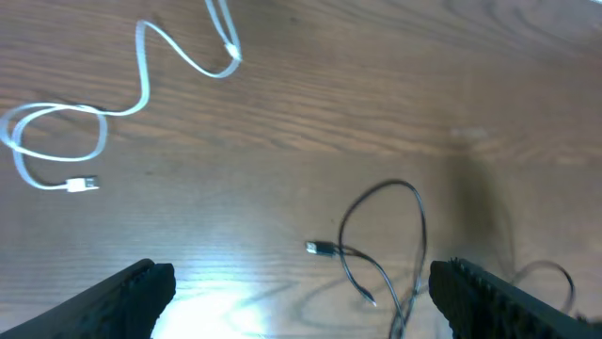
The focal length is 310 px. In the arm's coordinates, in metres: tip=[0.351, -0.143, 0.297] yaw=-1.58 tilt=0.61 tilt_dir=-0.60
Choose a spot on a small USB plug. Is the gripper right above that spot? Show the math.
Small USB plug: pixel (78, 184)
Going straight down, the gripper lands at: (213, 204)
Gap right in the picture ~ -0.143 m
Gap up in the picture ~ 0.025 m
Picture right, in the arm's axes = (cos(yaw), sin(yaw)) = (cos(-1.58), sin(-1.58)) = (-0.009, -1.000)
Picture up, in the arm's axes = (-sin(yaw), cos(yaw)) = (1.000, -0.009)
Move = gap right * picture right + gap up * picture up = -0.143 * (-0.009, -1.000) + 0.025 * (1.000, -0.009) = (0.026, 0.143) m
Goal = tip + move = (0.351, -0.143) + (0.026, 0.143) = (0.377, 0.000) m
Length of the move = sqrt(0.026**2 + 0.143**2) = 0.145 m
Lined up (within 0.02 m)? 0.145 >= 0.02, so no
